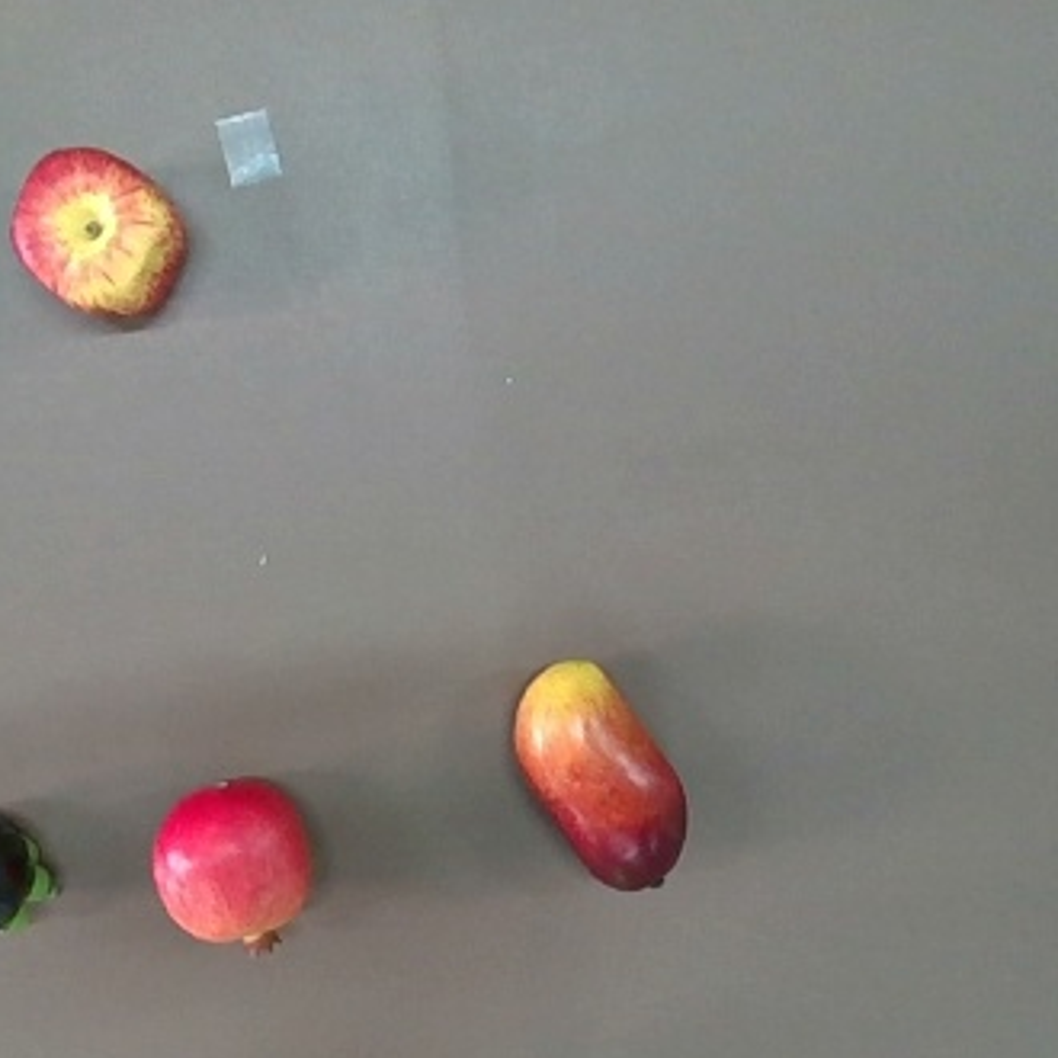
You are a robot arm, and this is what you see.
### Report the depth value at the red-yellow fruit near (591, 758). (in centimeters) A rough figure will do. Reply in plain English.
The red-yellow fruit near (591, 758) appears at a camera distance of 59 centimeters.

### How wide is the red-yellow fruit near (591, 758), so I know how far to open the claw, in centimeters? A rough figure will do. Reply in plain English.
Measured across, the red-yellow fruit near (591, 758) comes to 6 centimeters.

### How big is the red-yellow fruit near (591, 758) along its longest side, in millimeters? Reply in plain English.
Based on the photo, the length of the red-yellow fruit near (591, 758) is estimated at 112 millimeters.

